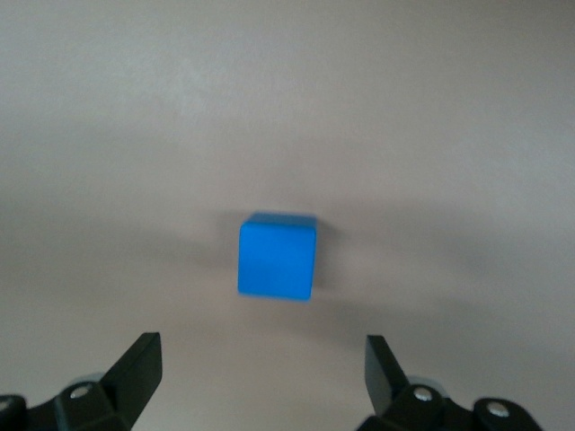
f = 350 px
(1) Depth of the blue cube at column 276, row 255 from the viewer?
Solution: 225 millimetres
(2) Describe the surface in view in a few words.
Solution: a plain, smooth greyish-beige surface
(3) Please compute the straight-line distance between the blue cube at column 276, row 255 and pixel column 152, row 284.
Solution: 125 millimetres
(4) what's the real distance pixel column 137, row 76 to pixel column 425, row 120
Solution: 210 millimetres
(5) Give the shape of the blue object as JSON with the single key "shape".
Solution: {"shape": "cube"}
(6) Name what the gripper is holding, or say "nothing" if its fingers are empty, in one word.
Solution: nothing
